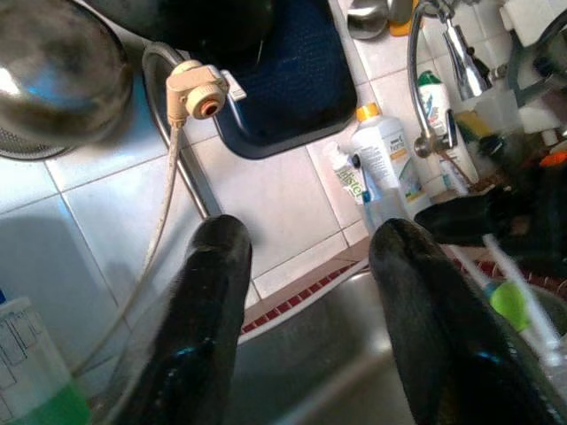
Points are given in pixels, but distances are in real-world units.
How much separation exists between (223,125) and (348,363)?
1.349ft

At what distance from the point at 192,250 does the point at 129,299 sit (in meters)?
0.473

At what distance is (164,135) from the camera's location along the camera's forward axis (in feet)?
1.706

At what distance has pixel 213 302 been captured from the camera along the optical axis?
0.205 ft

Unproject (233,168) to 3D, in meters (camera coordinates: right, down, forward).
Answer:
(-0.087, -0.072, 0.583)

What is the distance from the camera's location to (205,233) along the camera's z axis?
0.295ft

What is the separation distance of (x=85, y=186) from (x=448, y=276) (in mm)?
529

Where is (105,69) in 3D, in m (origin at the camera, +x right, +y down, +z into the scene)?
(-0.203, -0.161, 0.397)

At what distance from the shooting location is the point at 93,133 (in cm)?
42.6

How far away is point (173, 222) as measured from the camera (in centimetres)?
53.6

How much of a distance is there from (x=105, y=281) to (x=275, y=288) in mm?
255

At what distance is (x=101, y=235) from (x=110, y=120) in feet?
0.538

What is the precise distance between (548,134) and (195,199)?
0.733 m

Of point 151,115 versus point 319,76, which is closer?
point 151,115

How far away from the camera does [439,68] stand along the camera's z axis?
2.533 ft

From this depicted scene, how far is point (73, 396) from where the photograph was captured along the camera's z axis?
0.325 meters

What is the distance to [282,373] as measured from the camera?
1.621 ft

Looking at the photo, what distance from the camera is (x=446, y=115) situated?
69.6 cm

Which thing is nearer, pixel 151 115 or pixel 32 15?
pixel 32 15

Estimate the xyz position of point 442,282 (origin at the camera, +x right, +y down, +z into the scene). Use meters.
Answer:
(0.030, 0.014, 0.070)

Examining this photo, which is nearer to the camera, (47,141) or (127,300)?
(47,141)

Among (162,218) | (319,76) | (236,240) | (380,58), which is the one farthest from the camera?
(380,58)

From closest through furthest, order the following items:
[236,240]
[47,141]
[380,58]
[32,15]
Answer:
1. [236,240]
2. [32,15]
3. [47,141]
4. [380,58]
